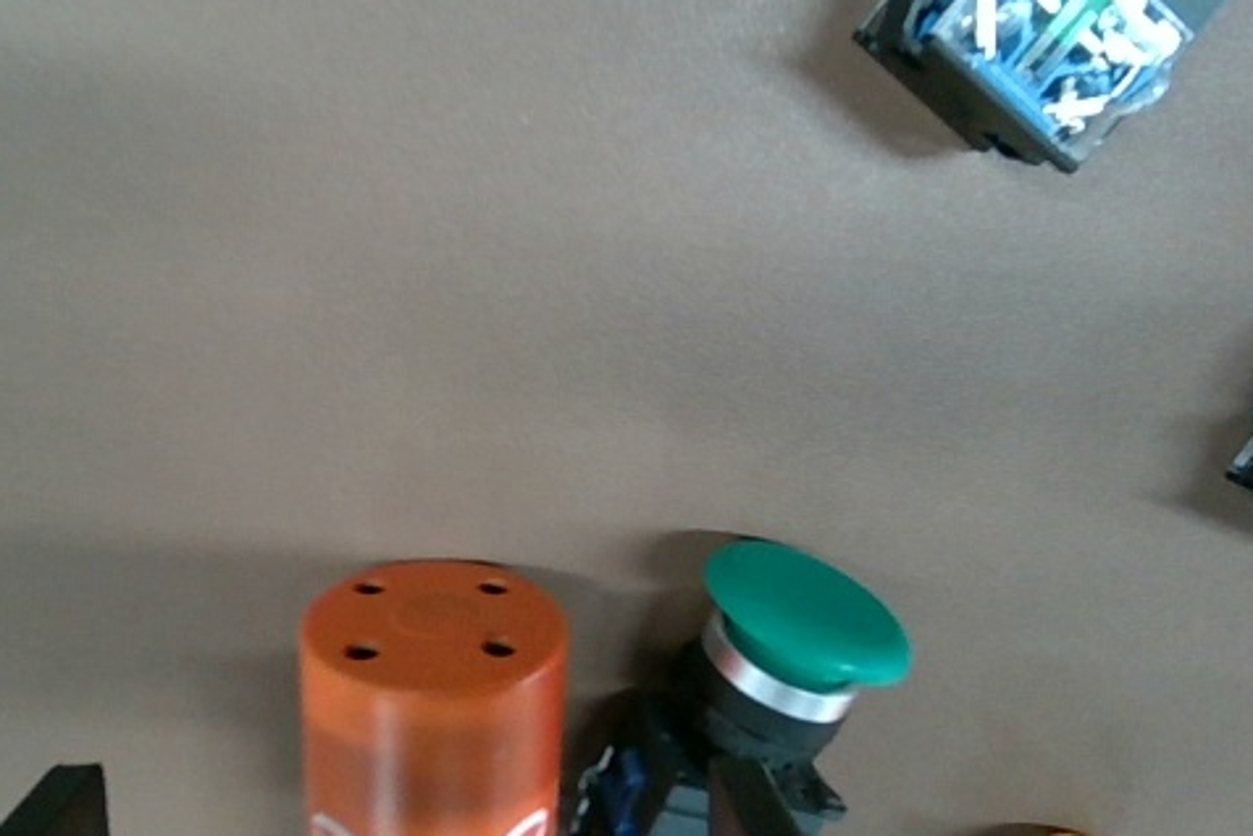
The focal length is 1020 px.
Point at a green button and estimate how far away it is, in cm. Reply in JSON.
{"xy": [799, 650], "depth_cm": 17.2}
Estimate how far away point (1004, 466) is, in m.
0.200
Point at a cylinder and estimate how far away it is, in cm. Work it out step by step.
Pixel: (432, 797)
Opposite edges: (306, 788), (558, 788)
Apparent size = 558 − 306 = 252 px
Actual size ≈ 4.3 cm
Depth = focal length × actual size / apparent size = 1020 × 4.3 / 252 = 17.4 cm
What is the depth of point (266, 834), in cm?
21.1
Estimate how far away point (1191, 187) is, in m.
0.186
